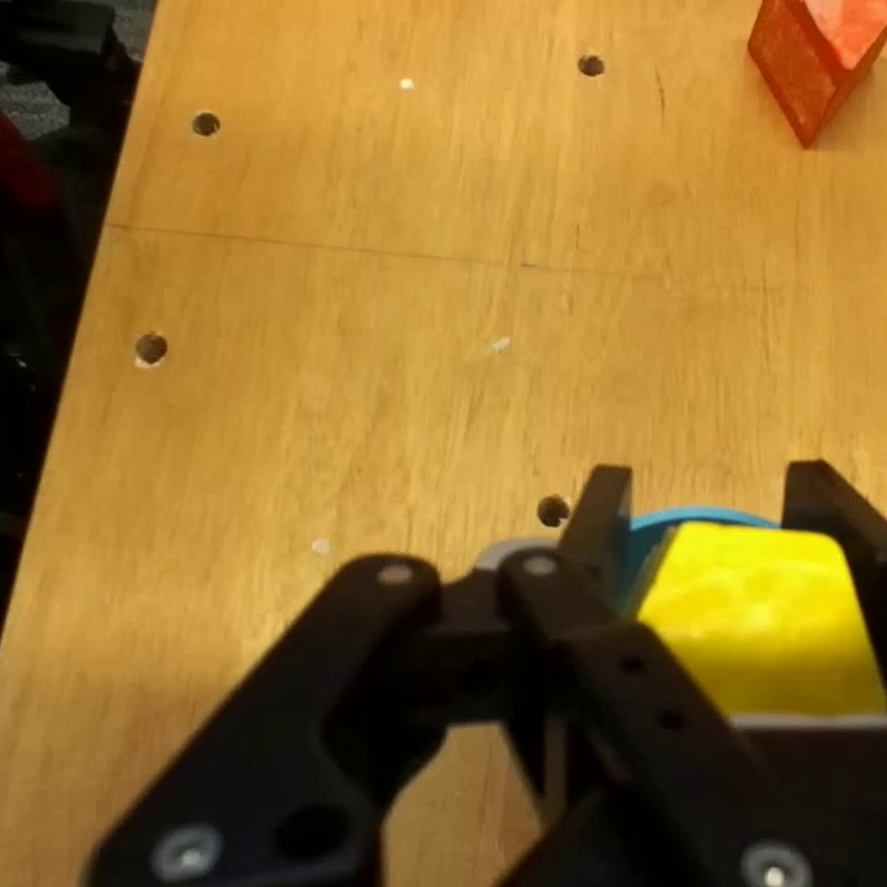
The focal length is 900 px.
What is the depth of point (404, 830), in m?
0.245
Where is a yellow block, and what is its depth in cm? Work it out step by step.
Location: (753, 601)
Opposite edges: (638, 617), (862, 620)
Apparent size = √((862 - 638)² + (620 - 617)²) = 224 px
Physical size ≈ 3.3 cm
Distance from the camera = focal length · physical size / apparent size = 900 · 3.3 / 224 = 13.3 cm
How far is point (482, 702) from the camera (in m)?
0.119
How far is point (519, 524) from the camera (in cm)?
27.1
